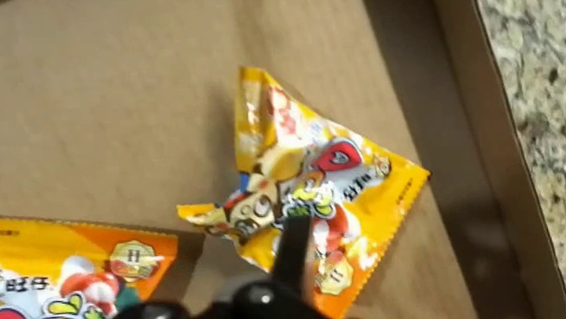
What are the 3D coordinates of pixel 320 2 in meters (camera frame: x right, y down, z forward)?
(0.019, -0.076, 0.290)

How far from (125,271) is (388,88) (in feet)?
0.503

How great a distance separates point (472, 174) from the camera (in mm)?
310

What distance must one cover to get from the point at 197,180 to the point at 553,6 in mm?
207

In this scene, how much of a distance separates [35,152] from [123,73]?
5.4cm

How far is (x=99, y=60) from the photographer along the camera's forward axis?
0.941 feet

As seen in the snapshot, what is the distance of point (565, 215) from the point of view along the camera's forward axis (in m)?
0.322

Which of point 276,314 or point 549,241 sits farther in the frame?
point 549,241

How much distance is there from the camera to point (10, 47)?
0.928 ft

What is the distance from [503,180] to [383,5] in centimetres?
10.9

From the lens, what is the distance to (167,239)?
282mm

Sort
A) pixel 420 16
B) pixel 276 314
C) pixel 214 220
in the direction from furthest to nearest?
1. pixel 420 16
2. pixel 214 220
3. pixel 276 314

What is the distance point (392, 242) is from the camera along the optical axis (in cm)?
31.3

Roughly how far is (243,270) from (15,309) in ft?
0.333

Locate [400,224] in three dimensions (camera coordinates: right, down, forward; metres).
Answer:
(0.059, 0.033, 0.292)

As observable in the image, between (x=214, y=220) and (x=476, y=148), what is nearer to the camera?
(x=214, y=220)

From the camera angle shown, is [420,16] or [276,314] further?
[420,16]

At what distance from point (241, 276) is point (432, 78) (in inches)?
5.61

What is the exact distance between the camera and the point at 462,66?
290 millimetres

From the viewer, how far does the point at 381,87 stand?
0.980 feet

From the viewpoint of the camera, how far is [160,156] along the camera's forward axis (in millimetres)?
296

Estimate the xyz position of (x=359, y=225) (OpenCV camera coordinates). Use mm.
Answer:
(38, 32, 286)

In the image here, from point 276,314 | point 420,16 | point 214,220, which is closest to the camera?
point 276,314
